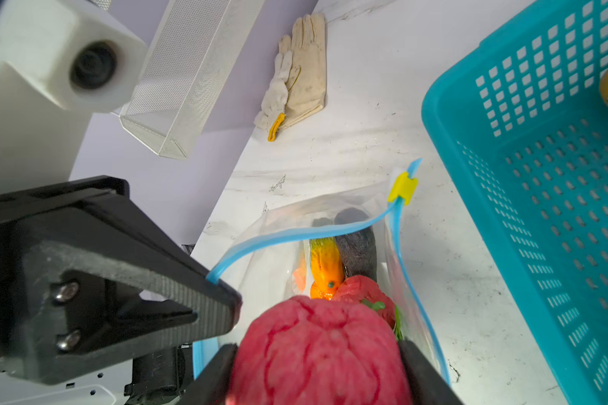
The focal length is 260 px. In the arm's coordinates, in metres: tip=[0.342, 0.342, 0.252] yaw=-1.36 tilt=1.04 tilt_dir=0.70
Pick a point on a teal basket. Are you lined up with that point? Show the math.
Teal basket: pixel (569, 178)
Spot straight below the gripper: (312, 355)
Error right in the image: about 0.122 m
Error up in the image: about 0.122 m
Image right, in the arm's axes = (cos(yaw), sin(yaw)) = (cos(-1.36), sin(-1.36)) = (0.209, -0.978)
Image up, in the arm's axes = (-sin(yaw), cos(yaw)) = (0.978, 0.209)
Move = error right * image right + error up * image up = 0.122 * (0.209, -0.978) + 0.122 * (0.978, 0.209) = (0.145, -0.094) m
Target = tip + move = (0.342, 0.342) + (0.145, -0.094) = (0.487, 0.248) m
Distance to move = sqrt(0.145^2 + (-0.094)^2) = 0.173 m
Lined up (within 0.02 m)? 0.173 >= 0.02, so no
